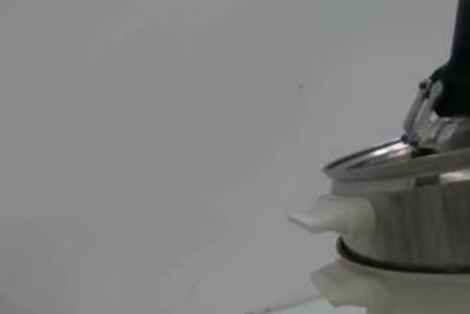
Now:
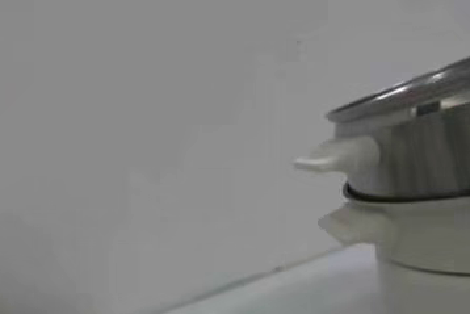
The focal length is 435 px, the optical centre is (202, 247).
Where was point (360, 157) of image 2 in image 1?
[355, 219]
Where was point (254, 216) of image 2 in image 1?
[246, 253]
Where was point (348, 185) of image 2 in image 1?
[342, 241]
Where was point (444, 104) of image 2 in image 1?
[444, 178]
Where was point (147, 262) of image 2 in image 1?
[136, 292]
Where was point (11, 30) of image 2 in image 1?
[14, 53]
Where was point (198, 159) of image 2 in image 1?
[194, 193]
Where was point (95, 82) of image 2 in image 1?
[95, 109]
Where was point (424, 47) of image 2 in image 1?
hidden
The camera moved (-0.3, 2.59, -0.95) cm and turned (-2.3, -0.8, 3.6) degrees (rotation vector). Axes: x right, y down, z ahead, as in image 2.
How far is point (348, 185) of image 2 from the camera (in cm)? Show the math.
In image 1: (342, 241)
Lens distortion: small
Corrected for the turn = (342, 241) rotated by (2.3, 0.8, -3.6) degrees = (348, 214)
Parallax in y = 214 - 185 = 29 px
Pixels from centre = 214 - 247 = -33 px
Depth = (focal length · move down - pixels from centre · move ahead) / parallax = (435 · 2.59 - (-33) · (-0.95)) / 29 = (1126.65 - 31.35) / 29 = 1095.3 / 29 = 37.8 cm
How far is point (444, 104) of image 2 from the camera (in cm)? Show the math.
In image 1: (444, 178)
Lens distortion: small
Corrected for the turn = (444, 178) rotated by (2.3, 0.8, -3.6) degrees = (449, 144)
Parallax in y = 144 - 104 = 40 px
Pixels from centre = 144 - 247 = -103 px
Depth = (focal length · move down - pixels from centre · move ahead) / parallax = (435 · 2.59 - (-103) · (-0.95)) / 40 = (1126.65 - 97.85) / 40 = 1028.8 / 40 = 25.7 cm
